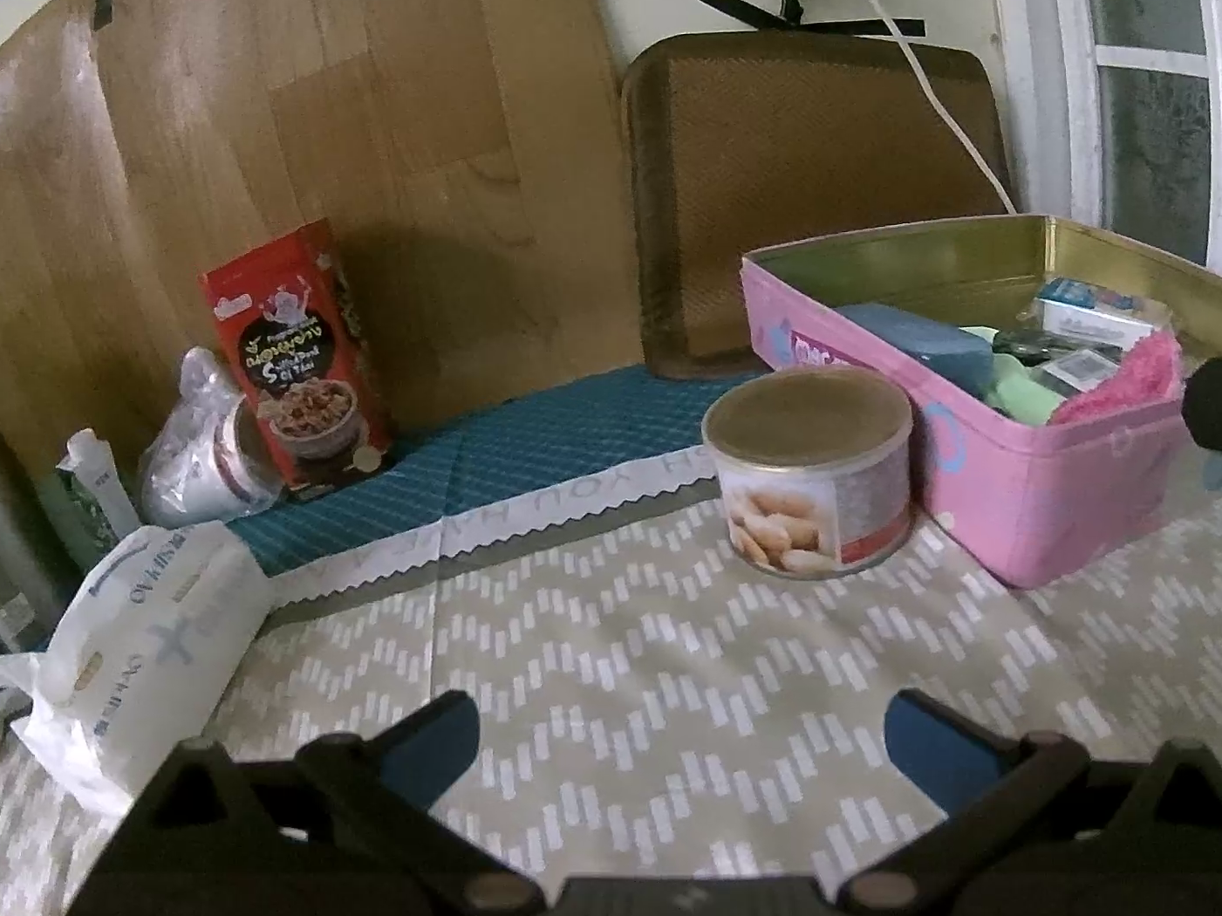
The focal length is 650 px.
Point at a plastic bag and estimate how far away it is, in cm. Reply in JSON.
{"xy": [191, 461], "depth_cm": 37.9}
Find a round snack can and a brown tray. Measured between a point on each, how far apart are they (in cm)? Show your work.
Round snack can: pixel (810, 478), depth ~ 22.5 cm
Brown tray: pixel (815, 199), depth ~ 47.9 cm
Offset across the image ~ 26.9 cm
Depth offset = 47.9 - 22.5 = 25.4 cm
Distance = sqrt(offset across the image**2 + depth offset**2) = sqrt(26.9**2 + 25.4**2) = 37.0 cm
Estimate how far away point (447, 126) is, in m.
0.388
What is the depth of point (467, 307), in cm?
47.4
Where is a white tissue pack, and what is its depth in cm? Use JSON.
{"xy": [143, 635], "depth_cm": 21.5}
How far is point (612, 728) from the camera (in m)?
0.210
